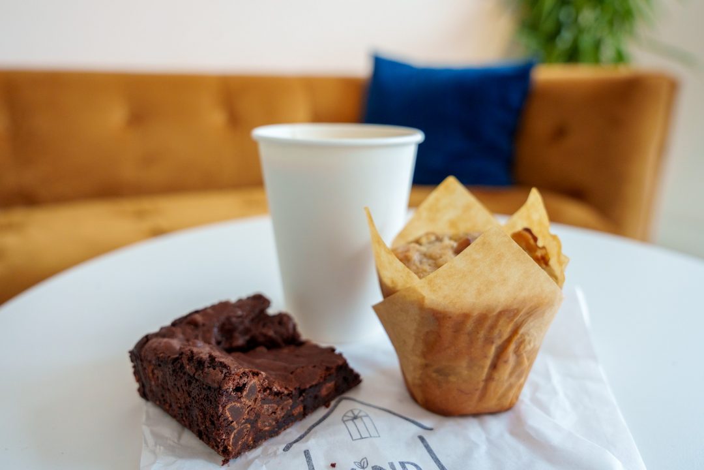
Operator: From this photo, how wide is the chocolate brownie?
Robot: Something like 6.5 cm.
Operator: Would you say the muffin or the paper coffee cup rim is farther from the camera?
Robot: Farther: the paper coffee cup rim
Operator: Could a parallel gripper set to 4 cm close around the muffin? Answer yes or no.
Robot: No
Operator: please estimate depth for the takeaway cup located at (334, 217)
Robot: Roughly 35.8 cm from the viewpoint.
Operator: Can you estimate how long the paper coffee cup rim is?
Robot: 9.2 cm or so.
